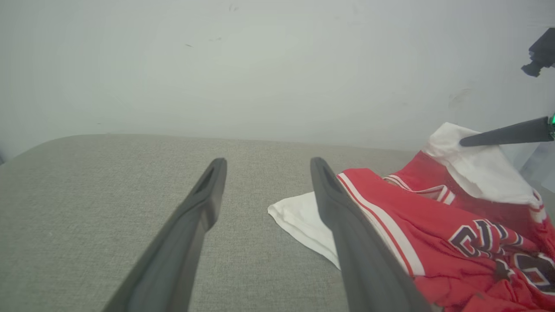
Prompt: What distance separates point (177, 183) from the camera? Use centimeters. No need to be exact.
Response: 29

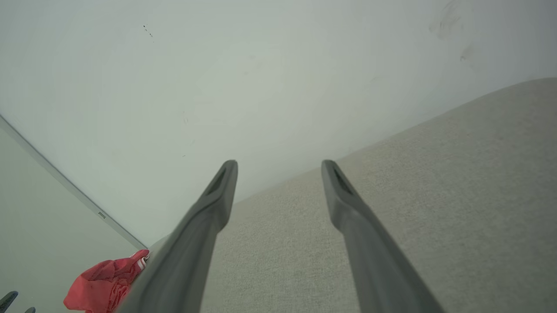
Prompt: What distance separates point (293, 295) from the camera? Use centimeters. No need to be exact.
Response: 25

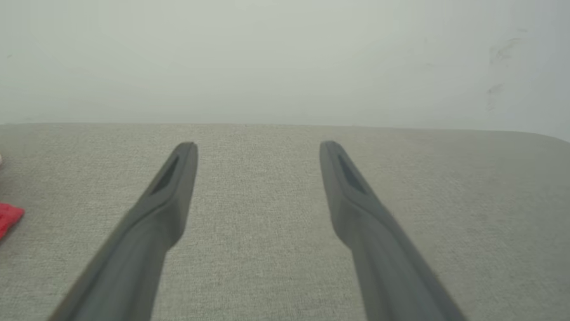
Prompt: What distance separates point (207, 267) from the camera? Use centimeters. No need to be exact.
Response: 24

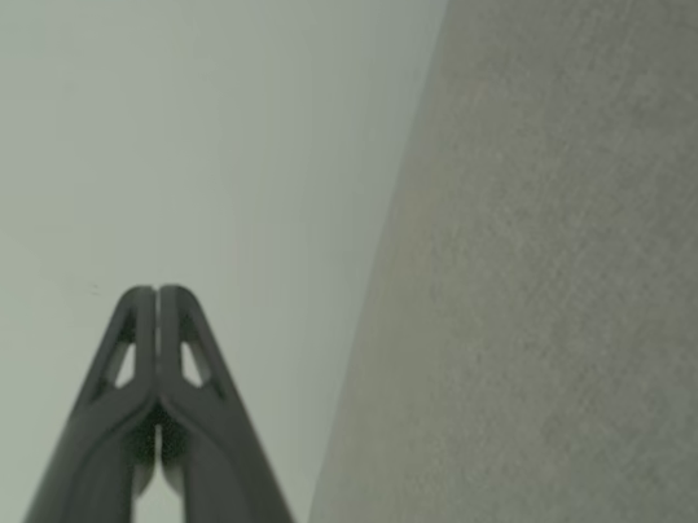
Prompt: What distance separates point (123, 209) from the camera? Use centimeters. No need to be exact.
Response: 54

